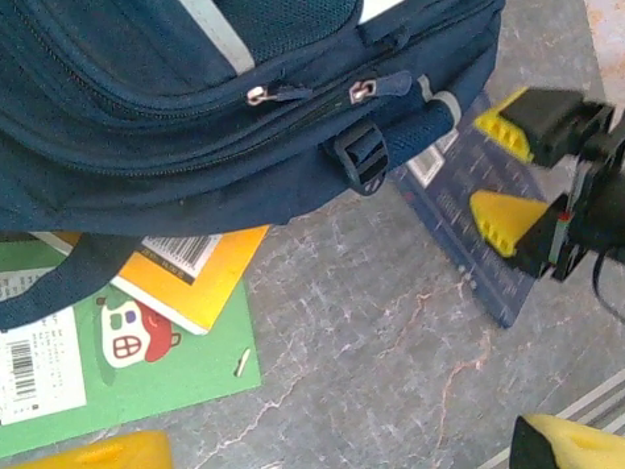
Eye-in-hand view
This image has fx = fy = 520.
What depth does the camera see the point at [222, 308] at in inches?
About 10.9 inches.
What distance separates the point at [219, 67] from the camera in inches?
The point at [219, 67] sits about 7.5 inches away.
The point at [487, 233] is how far from the camera in inches?
16.0 inches, roughly.
In this picture, how far from the camera is the point at [545, 200] in inches?
Close to 19.7 inches.
What's the 3D distance the point at [619, 453] to the point at [172, 369] in inches?
The distance is about 8.8 inches.
Straight-line distance, the point at [487, 233] to the point at [545, 200] in inches?
Best guess: 5.3 inches.
